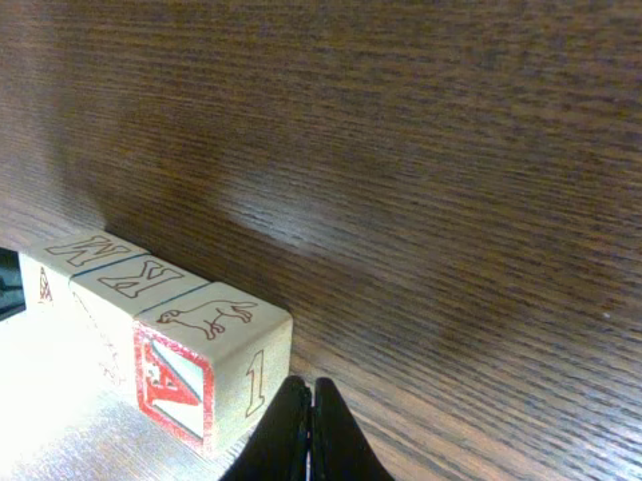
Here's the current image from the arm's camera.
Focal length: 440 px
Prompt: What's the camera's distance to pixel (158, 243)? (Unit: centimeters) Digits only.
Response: 14.6

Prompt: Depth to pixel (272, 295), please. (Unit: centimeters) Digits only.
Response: 12.3

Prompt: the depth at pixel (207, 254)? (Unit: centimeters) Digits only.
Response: 13.4

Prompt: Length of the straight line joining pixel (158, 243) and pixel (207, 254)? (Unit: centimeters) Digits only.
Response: 2.4

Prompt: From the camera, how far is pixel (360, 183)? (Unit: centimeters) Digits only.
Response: 10.0

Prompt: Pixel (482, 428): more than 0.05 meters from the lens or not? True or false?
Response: True.

